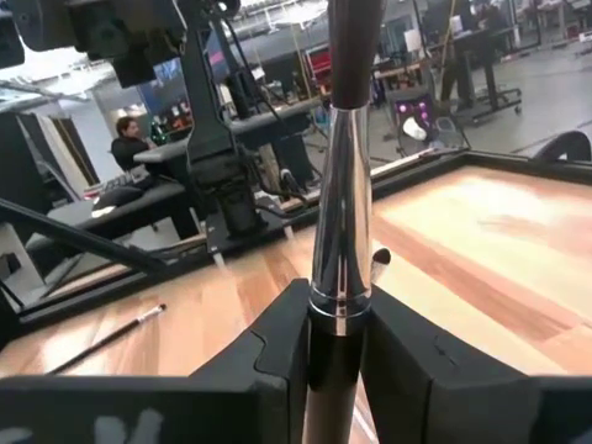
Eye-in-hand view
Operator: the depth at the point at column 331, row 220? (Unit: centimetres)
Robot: Its depth is about 7.9 cm.
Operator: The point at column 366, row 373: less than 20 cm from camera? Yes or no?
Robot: yes
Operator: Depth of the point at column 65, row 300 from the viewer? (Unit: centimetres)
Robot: I'd estimate 58.7 cm.
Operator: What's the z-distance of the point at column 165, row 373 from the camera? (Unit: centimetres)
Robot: Approximately 35.4 cm.
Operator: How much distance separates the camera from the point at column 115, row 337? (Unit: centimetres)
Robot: Maybe 44.6 cm.
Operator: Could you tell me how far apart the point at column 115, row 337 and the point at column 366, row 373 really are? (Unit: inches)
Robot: They're about 16.9 in apart.
